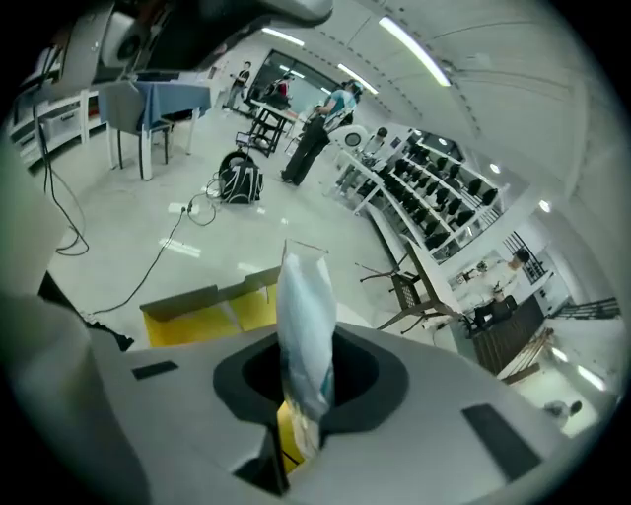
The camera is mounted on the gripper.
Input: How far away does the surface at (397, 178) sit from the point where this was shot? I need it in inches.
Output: ~99.0 inches.
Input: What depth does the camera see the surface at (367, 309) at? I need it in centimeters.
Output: ~133.6 centimeters.
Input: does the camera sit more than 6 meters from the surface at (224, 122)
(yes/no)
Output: No.
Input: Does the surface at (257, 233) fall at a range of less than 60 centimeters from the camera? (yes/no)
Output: No.
